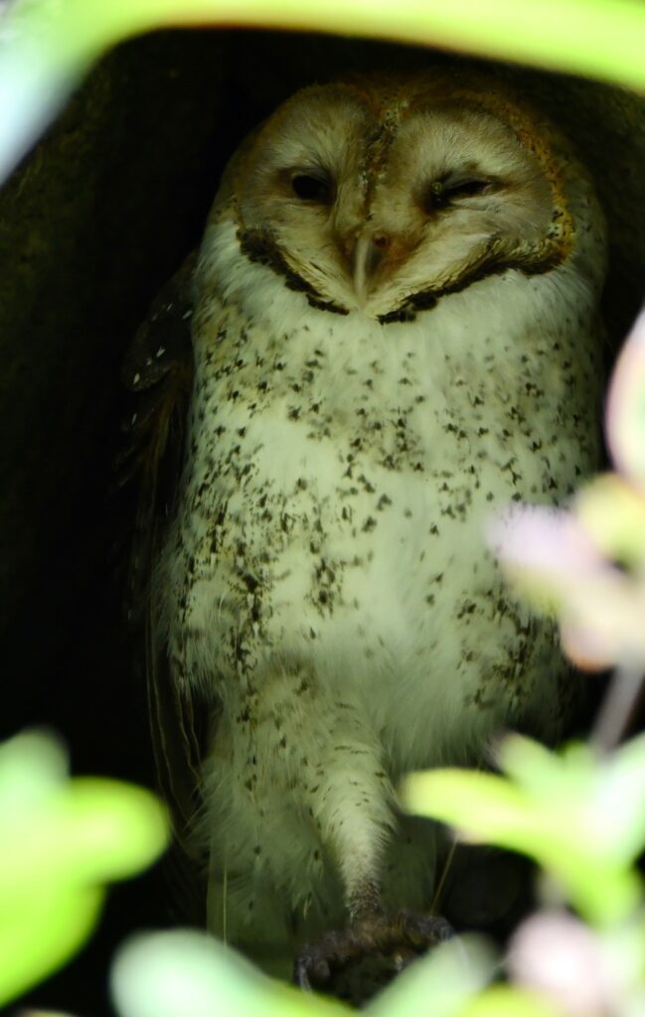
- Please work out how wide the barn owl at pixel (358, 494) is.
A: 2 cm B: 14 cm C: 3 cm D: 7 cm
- B: 14 cm
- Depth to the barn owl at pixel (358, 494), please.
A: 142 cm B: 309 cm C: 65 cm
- C: 65 cm
